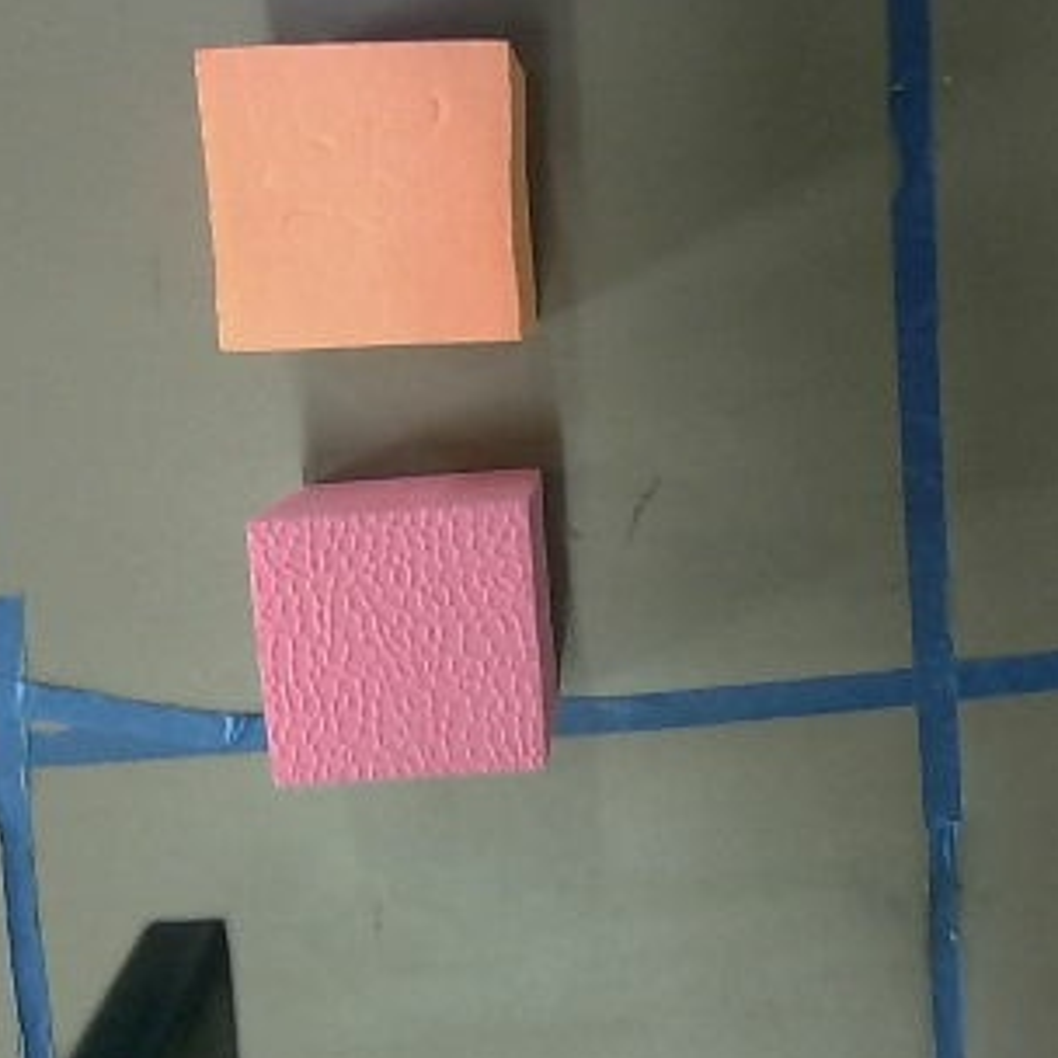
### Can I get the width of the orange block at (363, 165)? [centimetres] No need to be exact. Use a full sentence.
Edge to edge, the orange block at (363, 165) spans 6cm.

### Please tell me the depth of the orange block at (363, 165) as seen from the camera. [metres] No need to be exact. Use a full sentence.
Looking through the camera, the orange block at (363, 165) is about 0.32m away.

